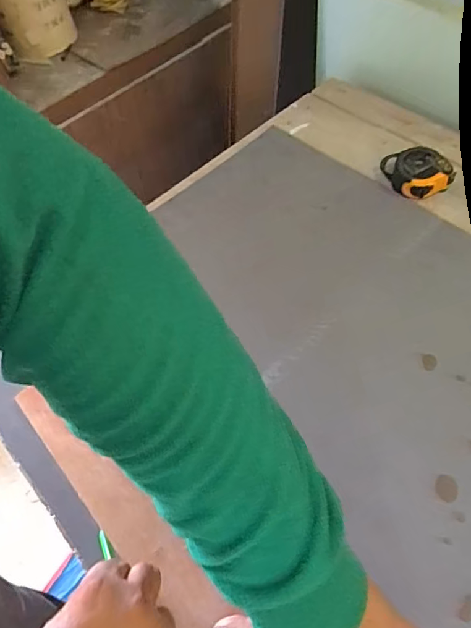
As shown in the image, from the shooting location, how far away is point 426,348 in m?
0.484

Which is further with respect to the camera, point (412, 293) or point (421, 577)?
point (412, 293)

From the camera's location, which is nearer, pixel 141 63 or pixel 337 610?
pixel 337 610

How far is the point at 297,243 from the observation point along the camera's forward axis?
564 mm

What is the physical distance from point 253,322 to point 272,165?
0.253 meters

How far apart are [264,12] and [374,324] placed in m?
0.638

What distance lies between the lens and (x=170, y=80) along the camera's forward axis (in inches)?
32.62

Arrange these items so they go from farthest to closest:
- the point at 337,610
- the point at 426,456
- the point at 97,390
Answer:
the point at 426,456
the point at 337,610
the point at 97,390

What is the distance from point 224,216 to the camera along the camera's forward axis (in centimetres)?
59.2

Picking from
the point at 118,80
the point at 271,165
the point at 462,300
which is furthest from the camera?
the point at 118,80

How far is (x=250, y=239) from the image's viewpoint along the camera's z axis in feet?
1.869

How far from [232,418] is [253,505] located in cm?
4.4

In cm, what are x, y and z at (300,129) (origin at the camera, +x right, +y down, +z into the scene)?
(9.4, -26.9, 70.4)

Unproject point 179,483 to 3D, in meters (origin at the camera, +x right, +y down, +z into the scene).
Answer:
(-0.024, 0.073, 0.208)

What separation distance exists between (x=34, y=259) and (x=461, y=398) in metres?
0.420

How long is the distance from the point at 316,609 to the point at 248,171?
52.8 centimetres

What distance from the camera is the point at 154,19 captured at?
86.0 cm

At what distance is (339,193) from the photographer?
23.73 inches

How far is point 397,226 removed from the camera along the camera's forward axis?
56.8cm

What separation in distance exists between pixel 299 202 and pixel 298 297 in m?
0.142

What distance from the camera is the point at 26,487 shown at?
48.32 inches

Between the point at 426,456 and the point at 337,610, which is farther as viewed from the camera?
the point at 426,456

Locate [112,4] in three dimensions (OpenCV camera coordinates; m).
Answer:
(-0.220, -0.557, 0.865)
